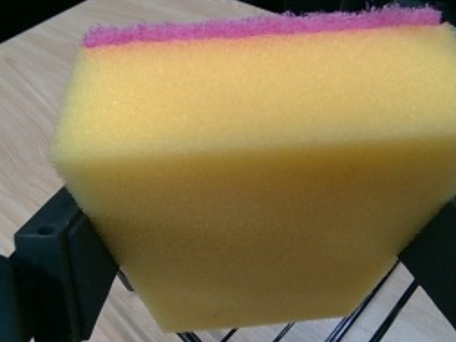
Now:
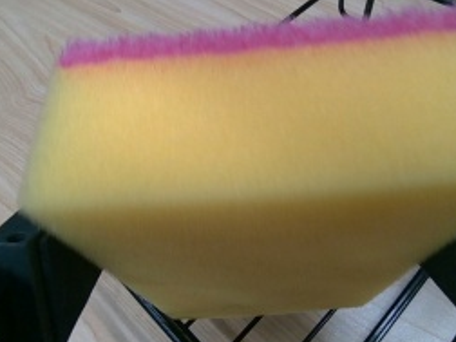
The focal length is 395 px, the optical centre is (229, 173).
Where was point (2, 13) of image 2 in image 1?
[29, 77]
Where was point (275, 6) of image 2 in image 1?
hidden
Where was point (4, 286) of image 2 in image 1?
on the gripper
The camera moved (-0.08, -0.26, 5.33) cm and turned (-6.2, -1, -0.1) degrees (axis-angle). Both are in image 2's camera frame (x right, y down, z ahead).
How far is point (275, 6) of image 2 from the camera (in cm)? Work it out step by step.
Match in image 1: hidden, so can't triangulate
Estimated depth ≈ 30.9 cm
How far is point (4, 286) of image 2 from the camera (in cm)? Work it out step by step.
Match in image 1: it moves with the camera, so can't triangulate
Estimated depth ≈ 6.8 cm
